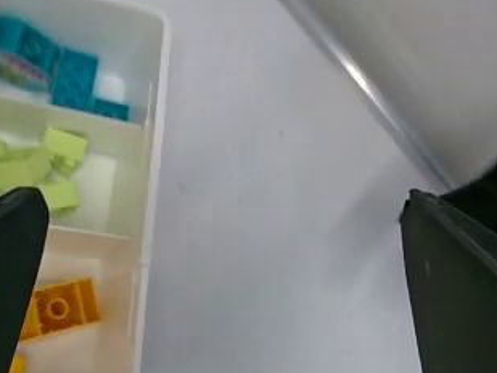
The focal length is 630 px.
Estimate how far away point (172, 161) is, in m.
0.557
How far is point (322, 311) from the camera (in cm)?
56.2
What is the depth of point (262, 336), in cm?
52.8
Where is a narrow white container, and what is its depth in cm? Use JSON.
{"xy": [82, 372], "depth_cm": 45.6}
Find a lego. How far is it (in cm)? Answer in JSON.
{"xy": [18, 53], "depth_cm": 48.2}
